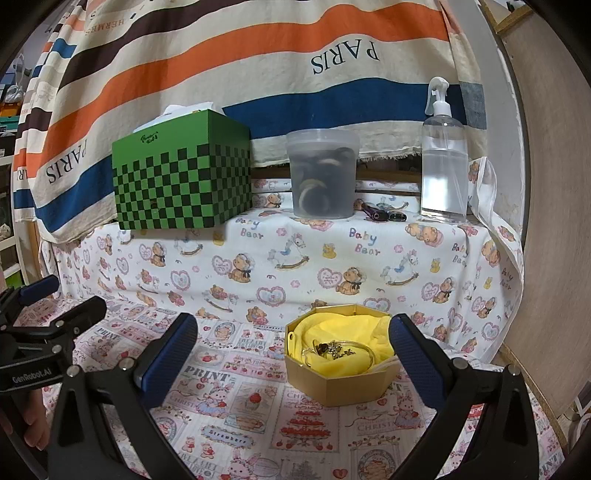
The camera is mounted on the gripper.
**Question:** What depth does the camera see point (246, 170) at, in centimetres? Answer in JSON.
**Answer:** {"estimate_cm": 32.1}

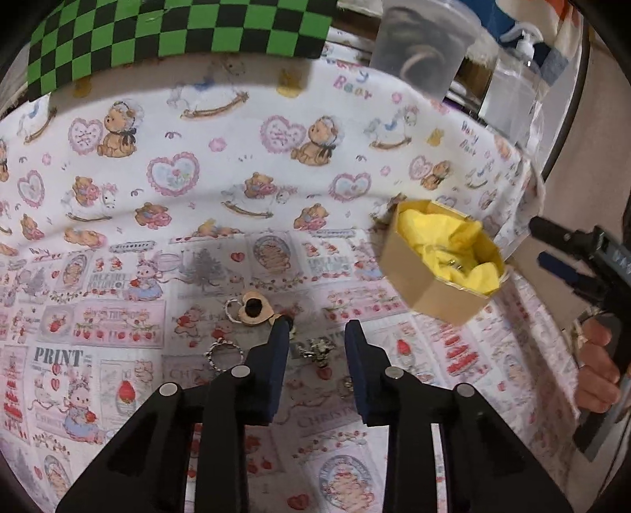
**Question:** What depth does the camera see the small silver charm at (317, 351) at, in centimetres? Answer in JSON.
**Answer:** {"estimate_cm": 14.0}

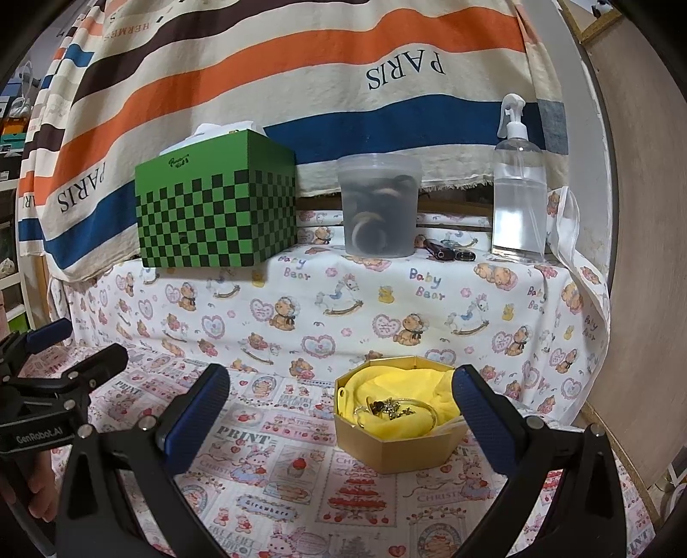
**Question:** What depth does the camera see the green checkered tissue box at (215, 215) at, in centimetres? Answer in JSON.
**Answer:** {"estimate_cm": 22.7}

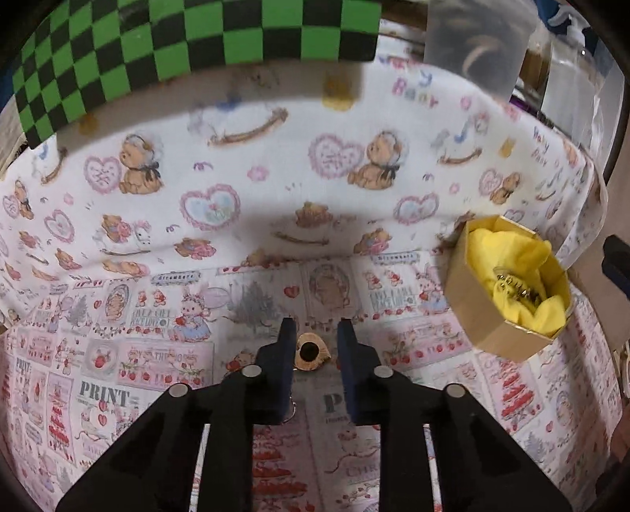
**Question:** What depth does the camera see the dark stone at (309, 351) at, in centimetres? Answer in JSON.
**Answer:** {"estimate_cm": 13.8}

